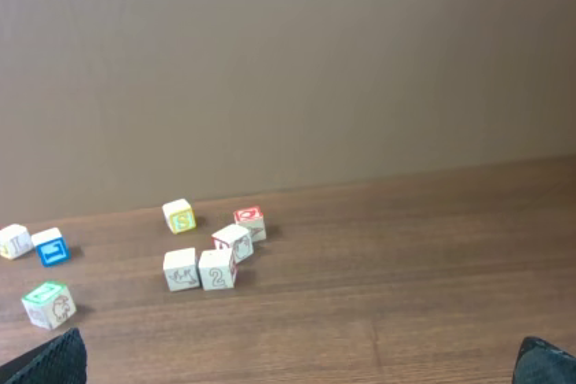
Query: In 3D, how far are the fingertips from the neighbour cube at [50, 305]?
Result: Around 0.394 m.
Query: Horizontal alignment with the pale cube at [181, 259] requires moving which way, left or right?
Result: Left.
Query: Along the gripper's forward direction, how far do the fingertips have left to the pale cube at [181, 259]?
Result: Around 0.304 m.
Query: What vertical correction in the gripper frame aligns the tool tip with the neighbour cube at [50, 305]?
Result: Down: 0.190 m.
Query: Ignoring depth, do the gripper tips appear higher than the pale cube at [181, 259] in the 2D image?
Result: No.
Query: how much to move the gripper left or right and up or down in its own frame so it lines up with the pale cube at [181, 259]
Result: Left: 0.120 m, down: 0.172 m.
